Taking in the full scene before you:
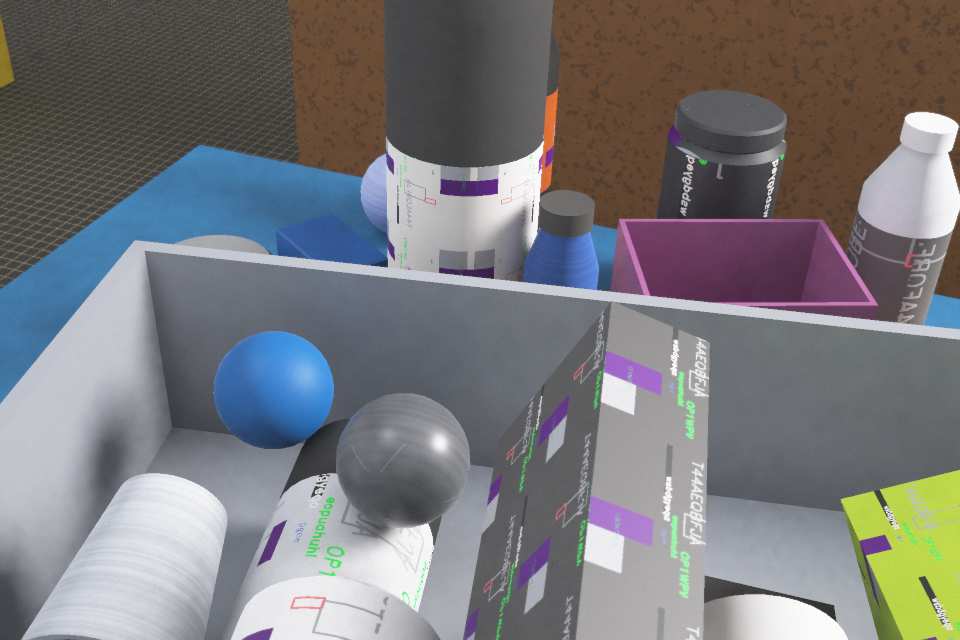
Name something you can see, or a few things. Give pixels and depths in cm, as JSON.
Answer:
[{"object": "bottle", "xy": [907, 220], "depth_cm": 66.4}]

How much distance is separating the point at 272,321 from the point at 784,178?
1.861 feet

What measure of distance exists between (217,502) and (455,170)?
0.223m

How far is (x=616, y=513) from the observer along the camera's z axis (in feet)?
1.043

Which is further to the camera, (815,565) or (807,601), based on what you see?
(815,565)

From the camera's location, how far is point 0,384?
672 mm

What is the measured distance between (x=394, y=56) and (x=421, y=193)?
0.242ft

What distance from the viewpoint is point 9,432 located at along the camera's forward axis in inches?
18.05

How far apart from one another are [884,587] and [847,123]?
2.010 feet

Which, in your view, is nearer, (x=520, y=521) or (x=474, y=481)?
(x=520, y=521)

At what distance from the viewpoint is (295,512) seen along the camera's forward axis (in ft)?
1.587

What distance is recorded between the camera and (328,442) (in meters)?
0.521

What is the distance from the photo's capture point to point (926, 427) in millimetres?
560

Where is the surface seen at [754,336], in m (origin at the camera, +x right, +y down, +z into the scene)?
(0.134, 0.008, 0.546)

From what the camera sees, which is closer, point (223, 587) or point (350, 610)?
point (350, 610)

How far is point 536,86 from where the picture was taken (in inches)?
22.87

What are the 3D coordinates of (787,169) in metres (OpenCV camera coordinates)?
(0.271, -0.133, 0.983)

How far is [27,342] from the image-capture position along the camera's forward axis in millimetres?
708
